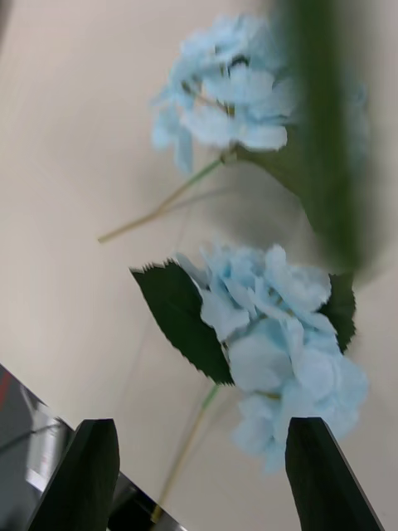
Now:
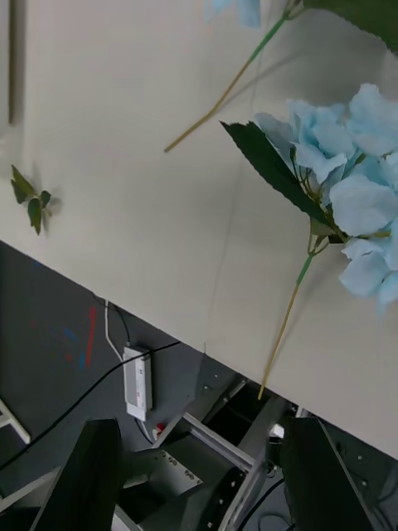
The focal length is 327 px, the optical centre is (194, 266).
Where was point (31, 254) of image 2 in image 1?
out of view
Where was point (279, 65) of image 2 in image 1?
[214, 194]
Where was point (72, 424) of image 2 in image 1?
out of view
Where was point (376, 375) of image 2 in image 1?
[268, 515]
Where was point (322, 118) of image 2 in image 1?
[236, 269]
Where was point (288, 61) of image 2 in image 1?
[222, 194]
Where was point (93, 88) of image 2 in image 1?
[41, 161]
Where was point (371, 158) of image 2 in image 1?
[271, 321]
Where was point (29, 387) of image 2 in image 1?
out of view
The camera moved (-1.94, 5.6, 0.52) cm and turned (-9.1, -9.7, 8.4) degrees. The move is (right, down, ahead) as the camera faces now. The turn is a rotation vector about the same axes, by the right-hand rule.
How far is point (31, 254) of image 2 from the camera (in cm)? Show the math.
In image 1: out of view, so can't triangulate
Depth by eye ~ 60.1 cm
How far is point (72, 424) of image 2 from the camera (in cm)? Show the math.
In image 1: out of view, so can't triangulate
Depth by eye ~ 209.3 cm
